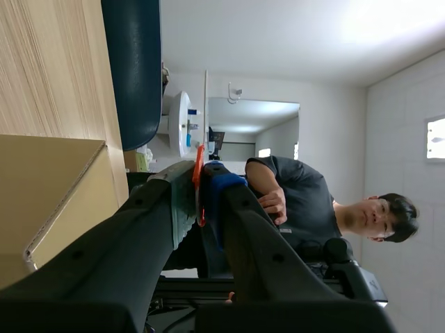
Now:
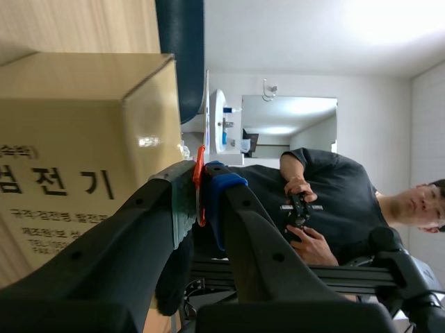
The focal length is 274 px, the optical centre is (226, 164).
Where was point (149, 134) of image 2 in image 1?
hidden
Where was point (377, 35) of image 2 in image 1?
[336, 47]
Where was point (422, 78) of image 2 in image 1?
[376, 88]
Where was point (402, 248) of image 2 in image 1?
[352, 259]
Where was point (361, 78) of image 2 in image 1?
[321, 85]
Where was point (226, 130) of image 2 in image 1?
[190, 132]
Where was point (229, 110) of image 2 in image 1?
[194, 112]
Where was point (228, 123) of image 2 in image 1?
[192, 125]
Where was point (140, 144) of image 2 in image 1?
hidden
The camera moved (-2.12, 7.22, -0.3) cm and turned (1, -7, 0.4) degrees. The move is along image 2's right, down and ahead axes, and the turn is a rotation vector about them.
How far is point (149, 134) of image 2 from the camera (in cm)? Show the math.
Match in image 1: hidden, so can't triangulate
Depth ≈ 16.8 cm
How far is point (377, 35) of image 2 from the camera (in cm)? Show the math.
Match in image 1: (336, 47)
Lens distortion: small
Corrected for the turn = (336, 47) rotated by (-1, 7, -0.4) degrees = (375, 45)
Parallax in y = 45 − 35 = 10 px
Pixels from centre = 45 − 164 = -119 px
Depth = (focal length × move down − pixels from centre × move ahead) ÷ parallax = (274 × 7.22 − (-119) × (-0.3)) ÷ 10 = (1978.28 − 35.7) ÷ 10 = 1942.58 ÷ 10 = 194.3 cm
